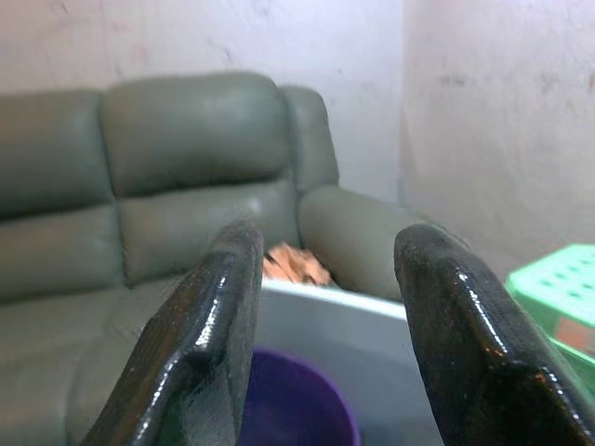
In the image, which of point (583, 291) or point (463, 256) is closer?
point (463, 256)

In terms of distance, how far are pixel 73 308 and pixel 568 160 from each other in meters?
1.198

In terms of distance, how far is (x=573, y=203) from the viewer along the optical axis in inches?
32.41

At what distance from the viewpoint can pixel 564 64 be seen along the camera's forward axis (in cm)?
80.6

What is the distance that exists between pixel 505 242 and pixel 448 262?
1085 mm

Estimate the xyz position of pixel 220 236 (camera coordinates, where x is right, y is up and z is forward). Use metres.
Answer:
(-0.018, -0.004, 0.089)

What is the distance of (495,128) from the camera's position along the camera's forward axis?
1.003 meters

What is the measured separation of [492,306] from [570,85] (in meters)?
0.969

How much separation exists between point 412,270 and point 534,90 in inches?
39.57

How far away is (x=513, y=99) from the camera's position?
936 mm

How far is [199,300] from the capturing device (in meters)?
0.064

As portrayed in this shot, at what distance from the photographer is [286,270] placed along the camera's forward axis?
92.8cm

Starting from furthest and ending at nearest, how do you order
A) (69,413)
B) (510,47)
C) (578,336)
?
(510,47), (69,413), (578,336)

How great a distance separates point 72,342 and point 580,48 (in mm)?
1253

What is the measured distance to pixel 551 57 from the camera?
83.0 centimetres

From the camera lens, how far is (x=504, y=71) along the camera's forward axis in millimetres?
953

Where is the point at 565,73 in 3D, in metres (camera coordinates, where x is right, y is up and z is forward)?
(0.577, 0.311, 0.806)

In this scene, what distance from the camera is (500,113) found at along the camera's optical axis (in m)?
0.980

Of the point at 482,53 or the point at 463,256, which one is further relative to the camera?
the point at 482,53

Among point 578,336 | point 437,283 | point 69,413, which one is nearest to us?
point 437,283

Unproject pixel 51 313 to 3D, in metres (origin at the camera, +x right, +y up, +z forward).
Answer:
(-0.593, -0.230, 0.909)

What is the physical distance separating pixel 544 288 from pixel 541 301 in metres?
0.031

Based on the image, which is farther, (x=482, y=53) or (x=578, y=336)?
(x=482, y=53)
